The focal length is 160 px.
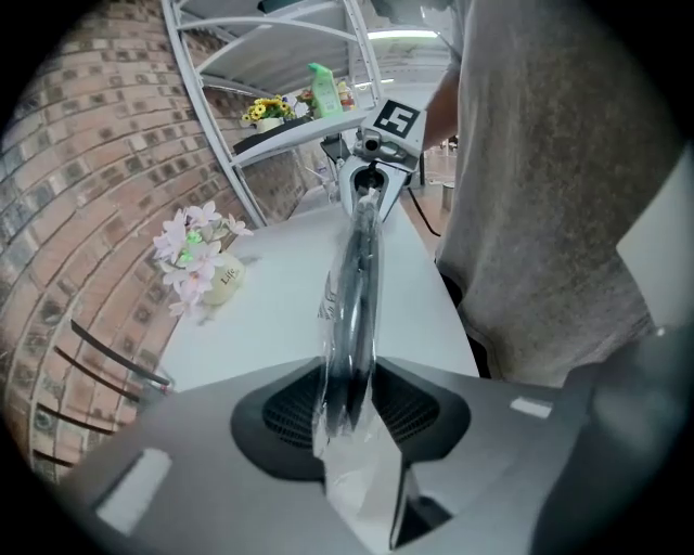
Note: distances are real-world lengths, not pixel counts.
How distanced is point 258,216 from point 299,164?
3.198 feet

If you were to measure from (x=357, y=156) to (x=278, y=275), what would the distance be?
0.876 ft

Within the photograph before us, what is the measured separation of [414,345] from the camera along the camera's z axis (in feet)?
0.574

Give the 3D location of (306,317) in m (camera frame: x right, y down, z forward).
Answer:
(-0.061, 0.064, 0.240)

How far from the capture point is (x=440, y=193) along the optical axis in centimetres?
207.7

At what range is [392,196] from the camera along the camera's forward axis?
0.704ft

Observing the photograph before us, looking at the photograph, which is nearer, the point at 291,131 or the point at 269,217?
the point at 291,131

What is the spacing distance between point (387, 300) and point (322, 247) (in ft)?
0.644

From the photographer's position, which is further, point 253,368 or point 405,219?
point 405,219

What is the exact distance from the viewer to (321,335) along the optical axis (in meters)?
0.213

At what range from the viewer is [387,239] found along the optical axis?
32.5cm

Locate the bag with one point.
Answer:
(354, 313)

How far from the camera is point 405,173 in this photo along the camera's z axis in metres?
0.211

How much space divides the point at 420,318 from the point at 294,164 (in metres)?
1.478

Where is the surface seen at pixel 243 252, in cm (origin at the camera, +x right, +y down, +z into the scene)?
(-31.7, -7.1, 45.3)

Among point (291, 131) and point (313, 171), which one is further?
point (313, 171)

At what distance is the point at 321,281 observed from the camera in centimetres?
28.4

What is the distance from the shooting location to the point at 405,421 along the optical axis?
0.069 m
